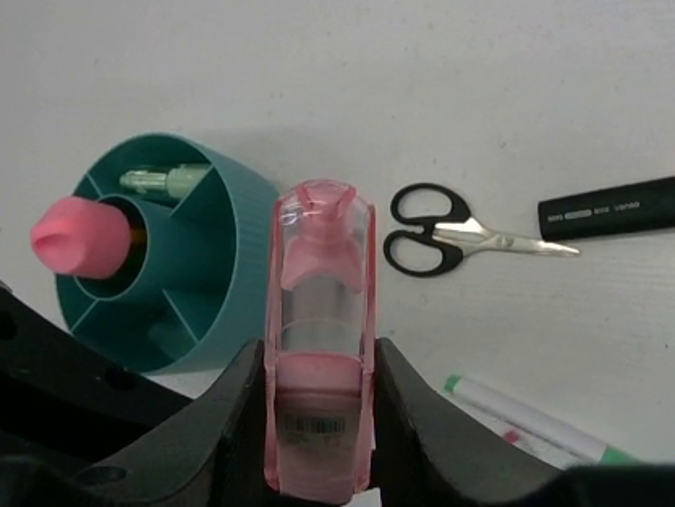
### Estimate how far from the lens the teal organizer at (216, 326) is. In cm, please. Leave out the unit.
35.3

### left or right to line up w/ the teal organizer at (216, 326)?
left

